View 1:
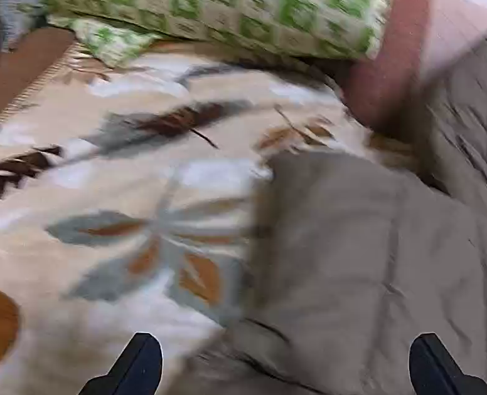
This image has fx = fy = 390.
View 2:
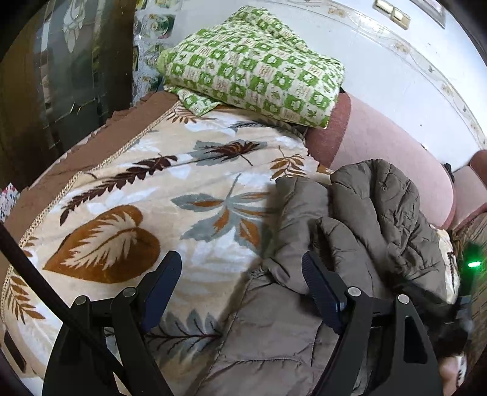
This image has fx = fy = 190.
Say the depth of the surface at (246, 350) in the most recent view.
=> 0.137 meters.
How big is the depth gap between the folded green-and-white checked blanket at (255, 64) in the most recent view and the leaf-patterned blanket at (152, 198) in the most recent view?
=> 0.097 meters.
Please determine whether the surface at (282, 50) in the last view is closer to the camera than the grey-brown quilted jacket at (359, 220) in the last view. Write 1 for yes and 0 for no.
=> 0
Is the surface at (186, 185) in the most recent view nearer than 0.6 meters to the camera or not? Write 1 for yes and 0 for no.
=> 1
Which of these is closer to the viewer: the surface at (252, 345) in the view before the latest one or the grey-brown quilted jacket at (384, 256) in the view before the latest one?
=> The surface at (252, 345) in the view before the latest one.
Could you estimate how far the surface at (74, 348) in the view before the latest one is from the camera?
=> 0.201 meters.
